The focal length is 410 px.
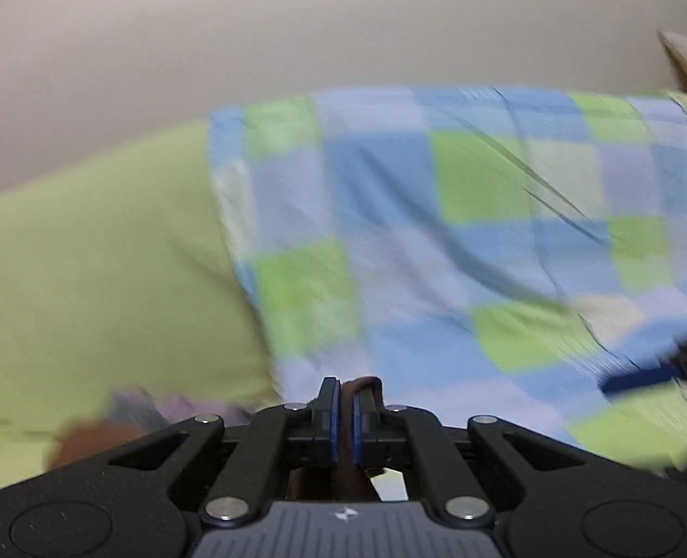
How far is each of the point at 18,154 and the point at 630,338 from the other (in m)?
1.333

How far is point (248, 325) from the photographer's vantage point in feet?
1.940

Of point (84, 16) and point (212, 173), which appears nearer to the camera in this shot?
point (212, 173)

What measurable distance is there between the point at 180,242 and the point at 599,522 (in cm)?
59.9

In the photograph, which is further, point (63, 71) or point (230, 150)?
point (63, 71)

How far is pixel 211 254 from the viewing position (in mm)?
572

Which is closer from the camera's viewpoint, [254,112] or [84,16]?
[254,112]

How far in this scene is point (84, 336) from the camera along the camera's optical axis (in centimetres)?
56.1

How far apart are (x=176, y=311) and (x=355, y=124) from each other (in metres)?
0.382

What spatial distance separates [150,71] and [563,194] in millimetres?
874

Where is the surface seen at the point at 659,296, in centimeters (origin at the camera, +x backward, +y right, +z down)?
(-57.2, 56.9, 2.7)

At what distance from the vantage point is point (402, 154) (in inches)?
22.30

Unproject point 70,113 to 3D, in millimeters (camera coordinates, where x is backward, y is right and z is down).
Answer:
(-747, -646, -396)

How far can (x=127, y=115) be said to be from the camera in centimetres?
76.7

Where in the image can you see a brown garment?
(346, 420)

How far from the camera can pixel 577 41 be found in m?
0.809

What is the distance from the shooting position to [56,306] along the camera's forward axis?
0.550 metres

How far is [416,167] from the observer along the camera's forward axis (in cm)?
57.0
